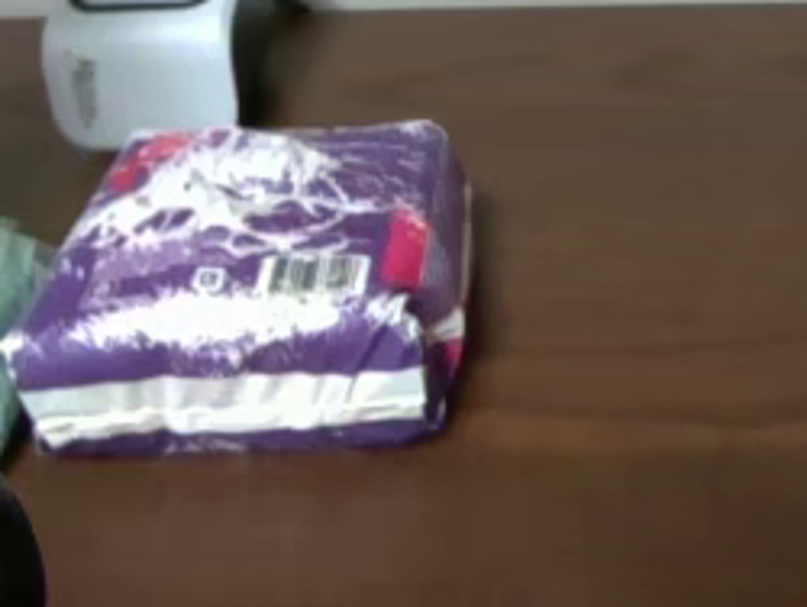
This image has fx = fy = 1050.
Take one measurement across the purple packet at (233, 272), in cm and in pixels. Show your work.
True size ≈ 10.6 cm
Edges: (229, 130), (240, 449)
Apparent size = √((240 - 229)² + (449 - 130)²) = 319 px
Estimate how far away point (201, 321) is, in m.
0.30
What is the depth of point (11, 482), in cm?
32.3
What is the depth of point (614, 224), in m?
0.43
